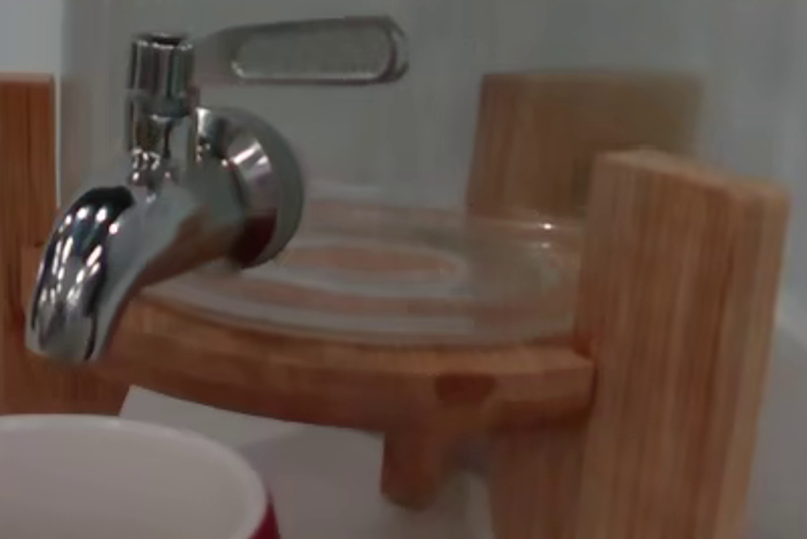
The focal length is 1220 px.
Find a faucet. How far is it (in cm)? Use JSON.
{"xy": [206, 186], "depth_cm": 22.3}
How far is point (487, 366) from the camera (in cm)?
23.3
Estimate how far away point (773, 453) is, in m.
0.355
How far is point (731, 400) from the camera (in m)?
0.218
